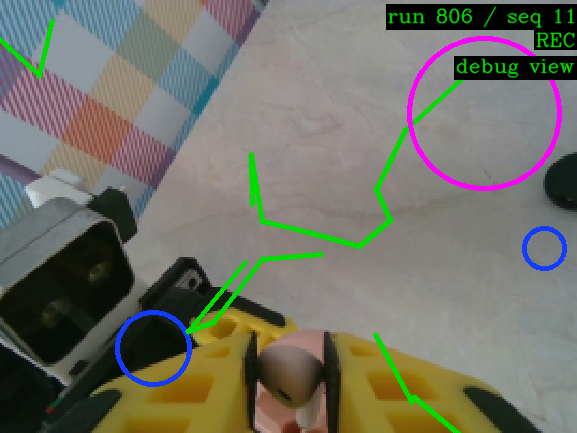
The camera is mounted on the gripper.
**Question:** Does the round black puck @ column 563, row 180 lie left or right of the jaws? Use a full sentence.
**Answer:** In this image, the round black puck @ column 563, row 180 sits on the gripper's right.

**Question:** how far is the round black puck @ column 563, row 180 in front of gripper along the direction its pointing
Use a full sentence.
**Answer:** Along where the gripper points, the separation between its tips and the round black puck @ column 563, row 180 is 19.7cm.

